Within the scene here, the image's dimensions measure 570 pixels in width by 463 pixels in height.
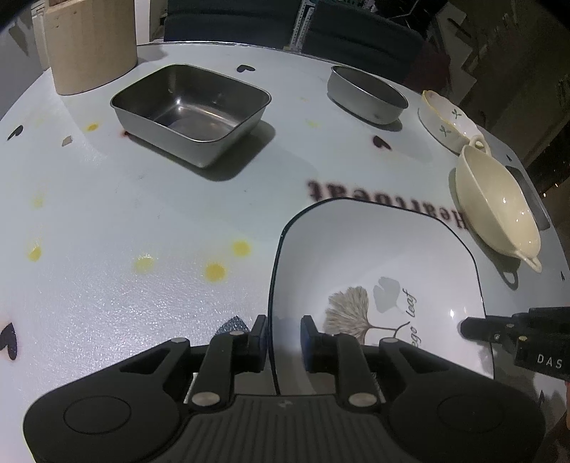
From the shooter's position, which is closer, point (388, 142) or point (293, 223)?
point (293, 223)

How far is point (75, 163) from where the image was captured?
0.632ft

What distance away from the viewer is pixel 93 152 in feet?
0.666

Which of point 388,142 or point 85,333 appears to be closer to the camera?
point 85,333

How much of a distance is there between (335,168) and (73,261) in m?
0.259

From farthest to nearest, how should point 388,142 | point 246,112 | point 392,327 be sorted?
1. point 388,142
2. point 246,112
3. point 392,327

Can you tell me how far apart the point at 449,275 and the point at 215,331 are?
0.646 feet

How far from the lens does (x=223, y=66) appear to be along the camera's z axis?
1.033 feet

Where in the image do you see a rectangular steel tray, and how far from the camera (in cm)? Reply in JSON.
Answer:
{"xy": [188, 110], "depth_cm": 25.2}

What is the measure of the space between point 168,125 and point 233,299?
0.651 feet

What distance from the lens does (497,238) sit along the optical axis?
0.789ft

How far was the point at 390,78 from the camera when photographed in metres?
0.724

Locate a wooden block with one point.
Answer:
[93, 46]

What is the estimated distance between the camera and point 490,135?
0.508 meters

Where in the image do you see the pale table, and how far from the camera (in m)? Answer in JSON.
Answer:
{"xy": [143, 213], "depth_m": 0.190}

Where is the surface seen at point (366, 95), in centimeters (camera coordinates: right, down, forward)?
(10.4, -20.9, 28.1)

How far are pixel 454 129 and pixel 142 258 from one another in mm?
448

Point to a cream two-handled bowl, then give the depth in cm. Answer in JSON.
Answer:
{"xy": [498, 206], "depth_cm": 31.8}

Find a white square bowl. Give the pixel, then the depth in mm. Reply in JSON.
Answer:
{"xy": [374, 256], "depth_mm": 203}

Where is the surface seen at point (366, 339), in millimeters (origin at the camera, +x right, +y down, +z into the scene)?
(60, 58, 182)

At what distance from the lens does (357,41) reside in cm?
60.2

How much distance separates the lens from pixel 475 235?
0.285 m
